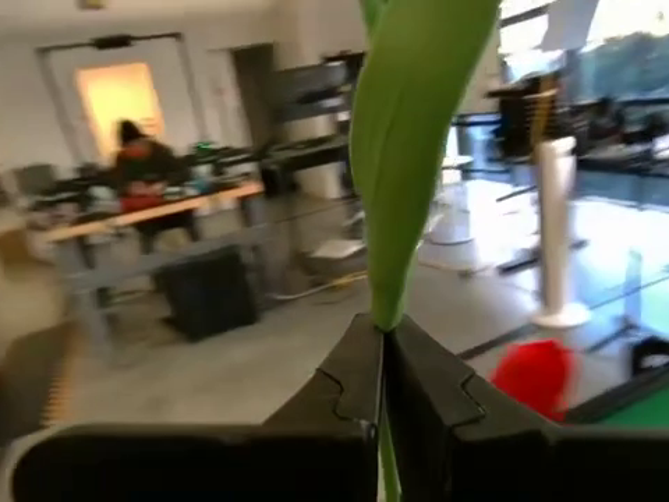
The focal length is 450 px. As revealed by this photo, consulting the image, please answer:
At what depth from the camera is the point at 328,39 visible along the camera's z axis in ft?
14.727

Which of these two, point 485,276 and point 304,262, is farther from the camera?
point 304,262

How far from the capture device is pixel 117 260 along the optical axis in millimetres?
2921

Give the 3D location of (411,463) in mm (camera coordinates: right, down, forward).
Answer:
(13, 37, 78)

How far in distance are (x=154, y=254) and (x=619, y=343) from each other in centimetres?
270.1

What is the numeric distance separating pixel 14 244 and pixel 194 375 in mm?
3126

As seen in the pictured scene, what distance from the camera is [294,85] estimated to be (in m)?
3.670

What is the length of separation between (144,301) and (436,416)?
402.7 cm

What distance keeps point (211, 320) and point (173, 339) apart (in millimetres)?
309

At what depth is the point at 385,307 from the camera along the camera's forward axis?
0.304ft

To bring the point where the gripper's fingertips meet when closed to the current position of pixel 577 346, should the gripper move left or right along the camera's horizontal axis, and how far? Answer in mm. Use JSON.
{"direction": "right", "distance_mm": 1170}

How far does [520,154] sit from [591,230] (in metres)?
1.527

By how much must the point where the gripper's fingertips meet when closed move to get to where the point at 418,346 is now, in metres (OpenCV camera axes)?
(0.003, -0.003, -0.026)

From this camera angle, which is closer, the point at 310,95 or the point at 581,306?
the point at 581,306

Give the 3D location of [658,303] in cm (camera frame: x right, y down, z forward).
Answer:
(174.9, 28.2, 237.6)

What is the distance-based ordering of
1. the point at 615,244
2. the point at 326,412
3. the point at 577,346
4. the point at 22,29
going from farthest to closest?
the point at 22,29 → the point at 615,244 → the point at 577,346 → the point at 326,412

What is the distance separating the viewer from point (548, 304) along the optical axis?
7.664 feet

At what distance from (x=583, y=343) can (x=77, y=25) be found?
4.888 m

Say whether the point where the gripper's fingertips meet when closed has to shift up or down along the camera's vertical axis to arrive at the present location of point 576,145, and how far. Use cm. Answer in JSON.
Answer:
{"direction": "up", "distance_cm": 55.9}

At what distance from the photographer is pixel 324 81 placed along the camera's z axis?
11.975ft

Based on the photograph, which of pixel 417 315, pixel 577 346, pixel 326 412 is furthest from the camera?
pixel 417 315

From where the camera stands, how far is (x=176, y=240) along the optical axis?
302.1 cm

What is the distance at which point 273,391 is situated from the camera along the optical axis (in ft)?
7.431

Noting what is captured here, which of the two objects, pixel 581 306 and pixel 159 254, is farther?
pixel 159 254

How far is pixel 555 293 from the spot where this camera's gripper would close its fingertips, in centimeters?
247.1

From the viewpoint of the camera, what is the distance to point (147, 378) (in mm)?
2582

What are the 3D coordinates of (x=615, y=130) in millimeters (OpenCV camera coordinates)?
(1578, -678, 2491)
